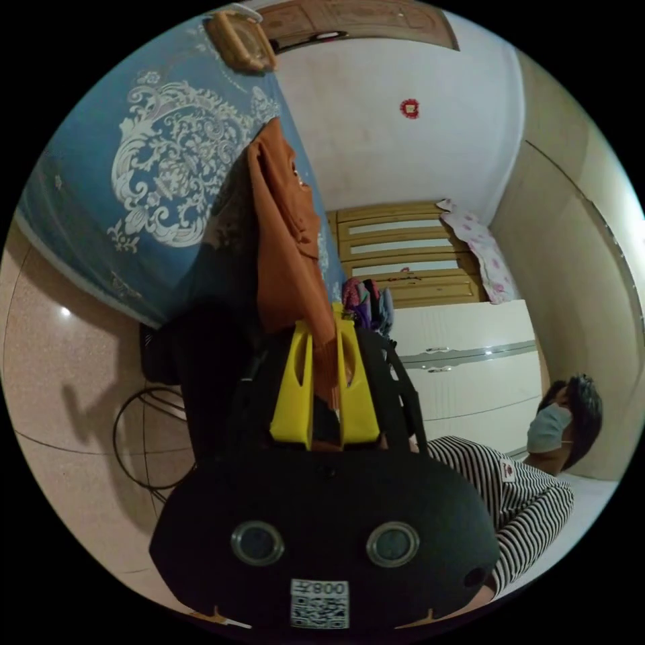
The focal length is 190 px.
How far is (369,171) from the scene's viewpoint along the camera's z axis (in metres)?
2.35

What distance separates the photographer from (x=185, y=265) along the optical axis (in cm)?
26.9

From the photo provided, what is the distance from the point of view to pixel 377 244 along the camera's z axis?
272.1cm

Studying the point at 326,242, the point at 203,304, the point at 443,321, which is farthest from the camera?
the point at 443,321

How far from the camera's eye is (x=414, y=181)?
7.785 ft

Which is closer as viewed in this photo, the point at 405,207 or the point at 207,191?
the point at 207,191

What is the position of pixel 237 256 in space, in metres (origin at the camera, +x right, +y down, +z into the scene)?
(-0.202, -0.166, 0.387)

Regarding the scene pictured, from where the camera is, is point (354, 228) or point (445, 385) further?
point (354, 228)

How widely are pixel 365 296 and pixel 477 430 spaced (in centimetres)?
198.0

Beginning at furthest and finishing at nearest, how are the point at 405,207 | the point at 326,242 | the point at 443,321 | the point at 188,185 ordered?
the point at 405,207, the point at 443,321, the point at 326,242, the point at 188,185

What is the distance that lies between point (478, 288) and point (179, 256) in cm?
298.6

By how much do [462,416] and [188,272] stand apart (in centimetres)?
245.7

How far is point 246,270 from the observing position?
421mm

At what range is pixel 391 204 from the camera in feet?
9.45

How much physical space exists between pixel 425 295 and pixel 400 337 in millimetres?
708

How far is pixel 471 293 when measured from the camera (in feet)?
6.77

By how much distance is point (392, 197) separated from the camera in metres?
2.78

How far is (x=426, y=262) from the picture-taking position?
240.2 centimetres

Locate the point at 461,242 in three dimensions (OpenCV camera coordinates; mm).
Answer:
(2137, -1352, 2305)

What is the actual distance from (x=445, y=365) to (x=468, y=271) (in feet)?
4.73

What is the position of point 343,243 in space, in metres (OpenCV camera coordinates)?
(0.299, -1.389, 2.890)

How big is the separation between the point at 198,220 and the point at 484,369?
8.516 ft

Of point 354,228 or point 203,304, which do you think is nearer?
point 203,304
